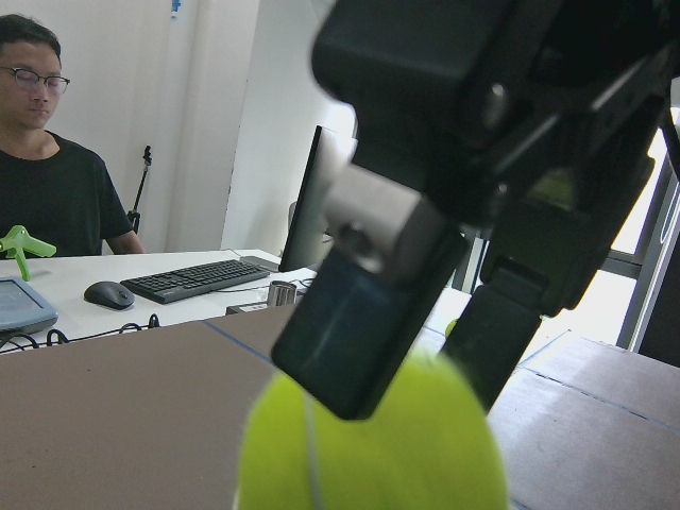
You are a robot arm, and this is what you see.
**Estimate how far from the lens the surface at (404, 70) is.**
74 millimeters from the camera.

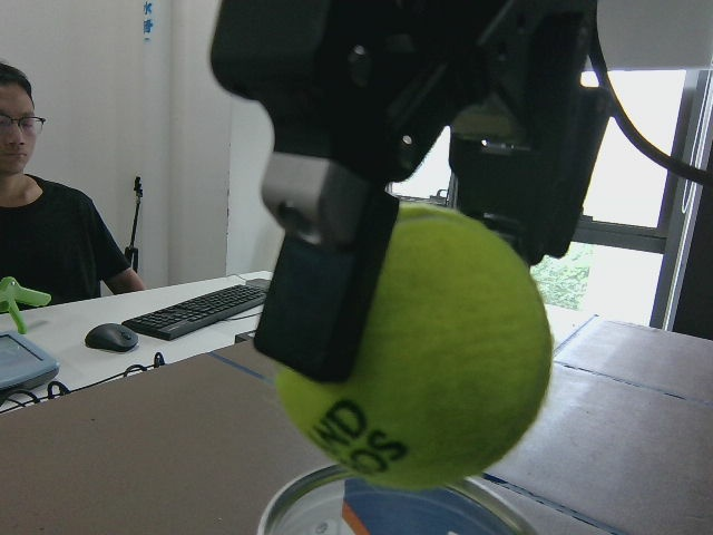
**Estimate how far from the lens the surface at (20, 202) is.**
1352 millimeters from the camera.

